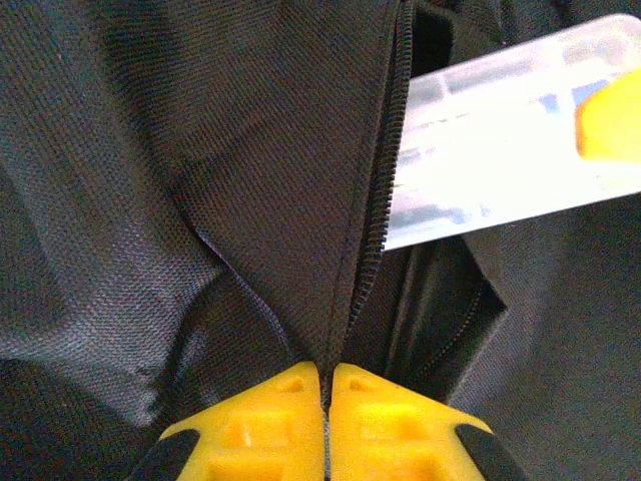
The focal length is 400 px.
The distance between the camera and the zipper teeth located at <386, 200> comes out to 9.5 centimeters.
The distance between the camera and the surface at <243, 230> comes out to 9.8 centimeters.
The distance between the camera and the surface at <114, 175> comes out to 8.8 centimeters.
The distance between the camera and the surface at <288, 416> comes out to 7.0 centimeters.
